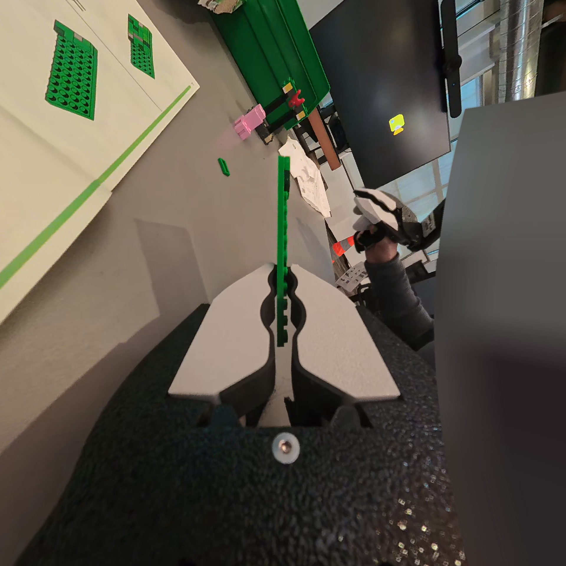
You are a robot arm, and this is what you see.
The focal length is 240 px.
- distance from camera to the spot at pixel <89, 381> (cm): 8.1
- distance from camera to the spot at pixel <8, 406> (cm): 6.4
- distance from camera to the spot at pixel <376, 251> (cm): 45.2
